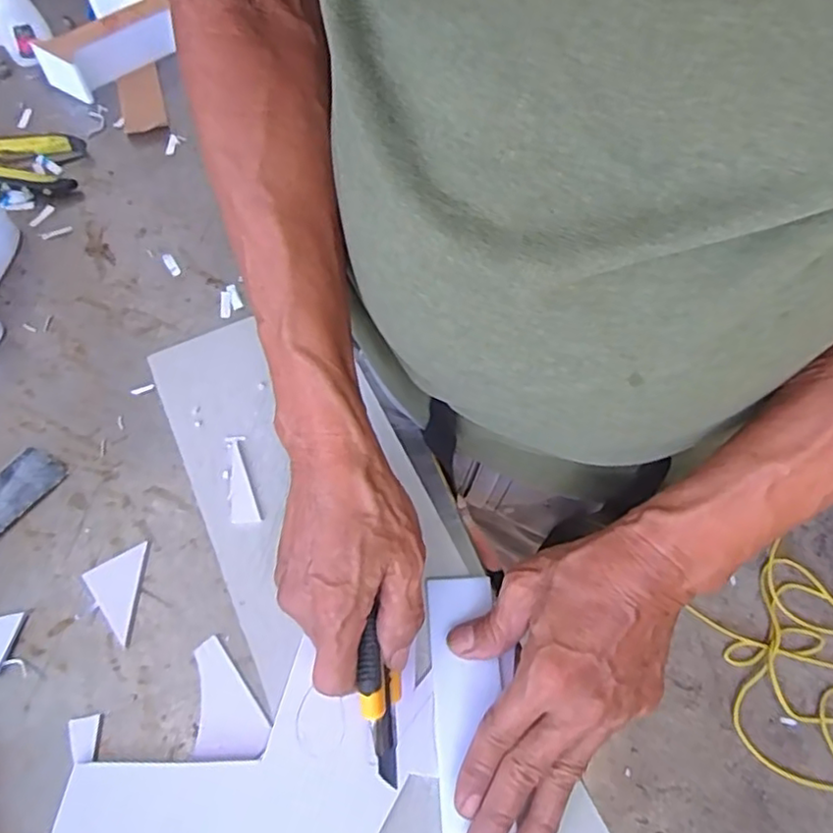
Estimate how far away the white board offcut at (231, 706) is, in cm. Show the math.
Opposite edges: (214, 635), (212, 761)
Actual size ≈ 7.2 cm
Size in pixels = √((214 − 212)² + (761 − 635)²) = 126 px
Focal length ≈ 650 px
Depth = focal length × actual size ÷ size in pixels = 650 × 7.2 ÷ 126 = 37.1 cm
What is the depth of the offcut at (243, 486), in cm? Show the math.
Opposite edges: (229, 440), (250, 524)
Actual size ≈ 5.7 cm
Size in pixels = √((250 − 229)² + (524 − 440)²) = 87 px
Depth = focal length × actual size ÷ size in pixels = 650 × 5.7 ÷ 87 = 42.6 cm
